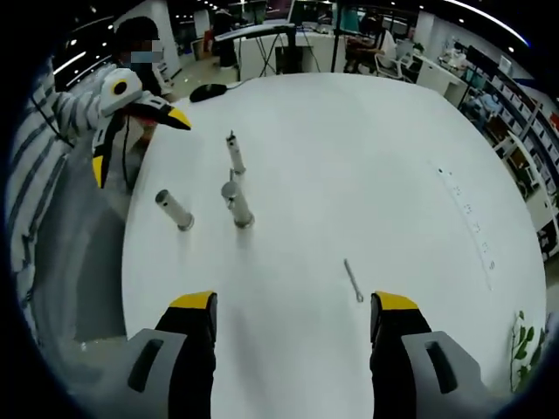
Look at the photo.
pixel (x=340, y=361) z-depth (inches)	5.6
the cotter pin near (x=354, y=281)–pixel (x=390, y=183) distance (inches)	6.3
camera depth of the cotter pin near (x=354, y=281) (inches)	7.2
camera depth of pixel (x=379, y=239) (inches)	8.2
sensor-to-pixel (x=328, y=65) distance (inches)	57.5
